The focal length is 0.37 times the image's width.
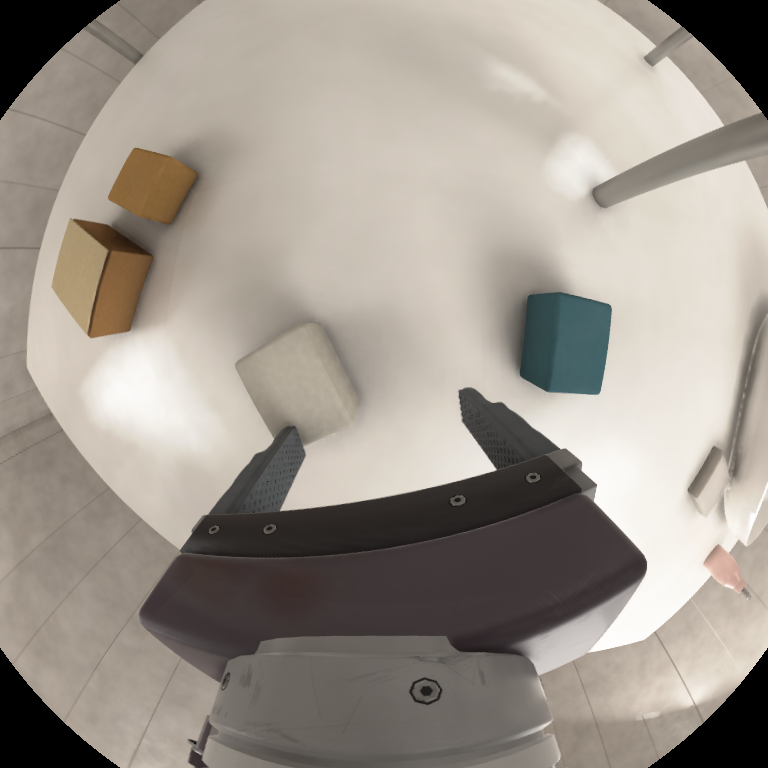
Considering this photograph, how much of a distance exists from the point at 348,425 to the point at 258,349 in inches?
3.09

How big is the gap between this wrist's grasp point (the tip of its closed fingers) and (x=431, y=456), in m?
0.080

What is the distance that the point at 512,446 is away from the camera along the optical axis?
9.9 centimetres

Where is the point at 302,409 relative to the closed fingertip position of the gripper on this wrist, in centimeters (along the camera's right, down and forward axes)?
(-5.1, -1.0, -0.4)

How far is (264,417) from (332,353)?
0.224 ft

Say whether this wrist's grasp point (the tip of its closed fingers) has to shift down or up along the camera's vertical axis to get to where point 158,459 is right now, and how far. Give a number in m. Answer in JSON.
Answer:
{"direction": "down", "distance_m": 0.066}

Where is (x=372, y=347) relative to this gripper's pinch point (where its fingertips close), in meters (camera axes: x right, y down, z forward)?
(-0.006, -0.055, 0.033)

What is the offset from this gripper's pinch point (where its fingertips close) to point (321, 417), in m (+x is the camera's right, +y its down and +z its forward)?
(-0.038, -0.005, -0.003)

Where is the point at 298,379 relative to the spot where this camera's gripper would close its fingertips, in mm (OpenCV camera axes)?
(-52, -30, -9)

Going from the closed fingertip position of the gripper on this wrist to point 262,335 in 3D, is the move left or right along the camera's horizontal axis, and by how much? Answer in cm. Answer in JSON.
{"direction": "left", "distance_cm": 9.8}

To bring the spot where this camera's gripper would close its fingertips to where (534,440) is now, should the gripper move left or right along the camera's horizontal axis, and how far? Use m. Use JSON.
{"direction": "right", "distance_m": 0.061}

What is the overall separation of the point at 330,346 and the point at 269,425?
0.074 m

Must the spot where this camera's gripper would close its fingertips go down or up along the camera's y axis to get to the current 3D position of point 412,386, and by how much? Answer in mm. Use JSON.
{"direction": "up", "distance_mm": 25}

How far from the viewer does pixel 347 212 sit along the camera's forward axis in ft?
0.625

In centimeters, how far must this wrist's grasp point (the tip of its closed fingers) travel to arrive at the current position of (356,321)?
8.3

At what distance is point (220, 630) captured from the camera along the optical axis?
0.032 meters

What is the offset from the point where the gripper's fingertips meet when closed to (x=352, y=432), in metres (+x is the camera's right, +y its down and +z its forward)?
(-0.024, 0.014, 0.052)

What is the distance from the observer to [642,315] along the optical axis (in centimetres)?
19.6

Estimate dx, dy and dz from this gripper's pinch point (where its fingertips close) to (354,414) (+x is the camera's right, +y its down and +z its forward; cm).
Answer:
(-1.7, -0.6, 1.0)

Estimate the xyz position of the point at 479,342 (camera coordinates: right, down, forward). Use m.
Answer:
(0.076, -0.033, 0.213)
